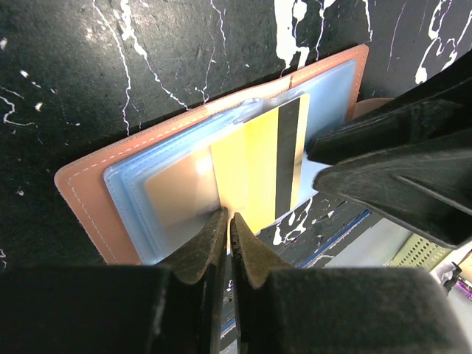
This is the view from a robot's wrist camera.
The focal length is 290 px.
<question>What is the fingertip distance to the yellow card at x=254, y=169?</question>
<answer>0.028 m</answer>
